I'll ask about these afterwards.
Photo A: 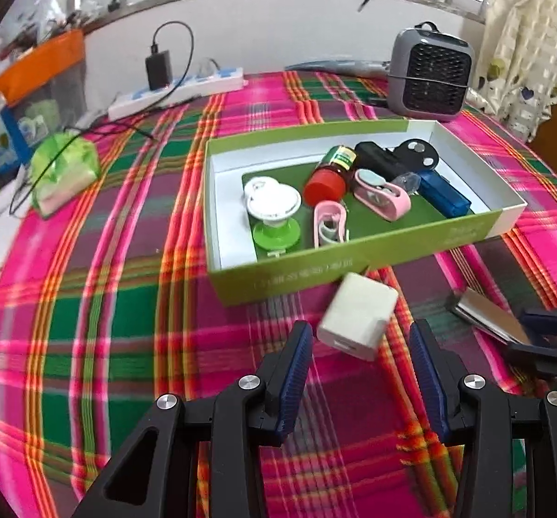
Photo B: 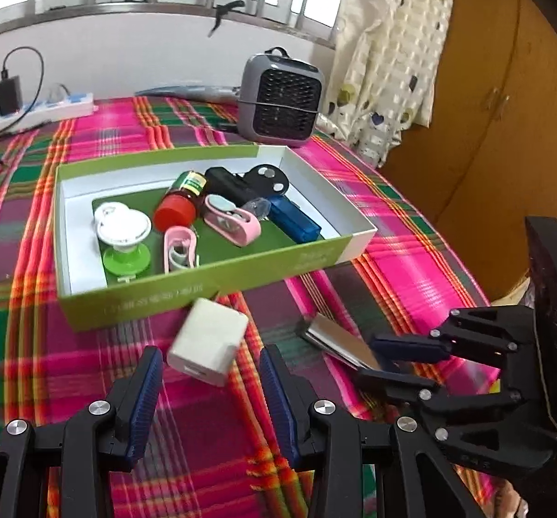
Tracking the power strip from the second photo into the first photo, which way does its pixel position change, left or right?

Right

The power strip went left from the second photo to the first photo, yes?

No

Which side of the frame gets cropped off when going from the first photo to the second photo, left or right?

Left

